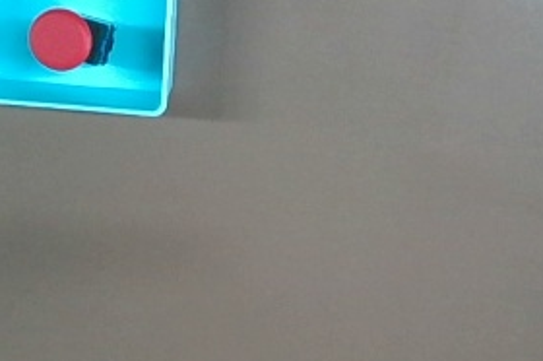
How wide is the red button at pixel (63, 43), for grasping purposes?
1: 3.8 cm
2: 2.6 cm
1
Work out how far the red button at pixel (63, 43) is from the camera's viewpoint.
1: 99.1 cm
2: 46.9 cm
2
